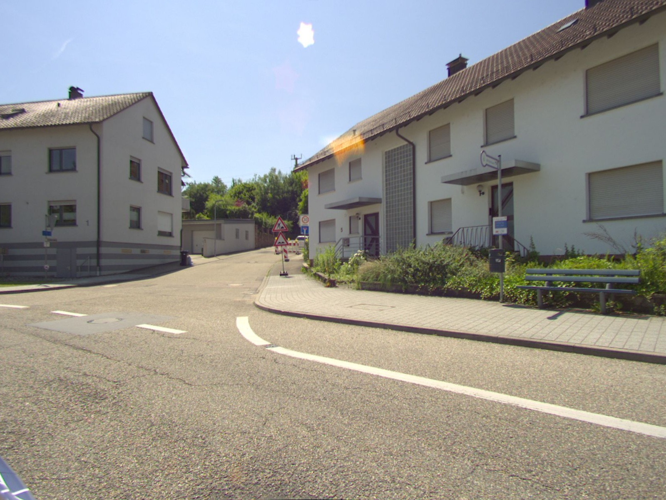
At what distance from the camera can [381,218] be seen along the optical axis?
62.2 feet

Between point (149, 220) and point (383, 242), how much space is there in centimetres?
1504

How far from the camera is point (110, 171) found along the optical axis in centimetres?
2152

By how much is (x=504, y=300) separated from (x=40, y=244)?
2264 cm

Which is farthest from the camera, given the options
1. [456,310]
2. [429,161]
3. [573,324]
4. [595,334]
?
[429,161]

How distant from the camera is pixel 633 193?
10.7 metres

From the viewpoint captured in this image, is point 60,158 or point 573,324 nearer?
point 573,324

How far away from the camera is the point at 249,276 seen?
2219 centimetres

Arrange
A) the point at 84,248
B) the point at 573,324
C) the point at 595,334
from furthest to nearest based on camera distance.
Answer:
the point at 84,248 → the point at 573,324 → the point at 595,334

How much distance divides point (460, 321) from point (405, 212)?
34.5ft

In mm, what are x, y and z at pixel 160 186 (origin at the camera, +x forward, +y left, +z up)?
(29211, 12342, 4455)

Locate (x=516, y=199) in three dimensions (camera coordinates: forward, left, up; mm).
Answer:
(13220, -5720, 1522)

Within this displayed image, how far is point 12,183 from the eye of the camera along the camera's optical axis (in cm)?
2162

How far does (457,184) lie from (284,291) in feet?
23.7

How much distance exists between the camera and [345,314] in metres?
8.81

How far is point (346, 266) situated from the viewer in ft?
60.3

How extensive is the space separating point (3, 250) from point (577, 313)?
25.3 meters

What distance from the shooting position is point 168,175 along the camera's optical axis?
91.2ft

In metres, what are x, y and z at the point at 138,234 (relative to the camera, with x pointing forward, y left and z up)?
(23.94, 11.44, 0.88)

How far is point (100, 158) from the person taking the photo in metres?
21.0

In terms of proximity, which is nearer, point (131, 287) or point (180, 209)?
point (131, 287)

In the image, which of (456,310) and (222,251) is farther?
(222,251)

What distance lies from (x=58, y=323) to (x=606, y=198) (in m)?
13.7
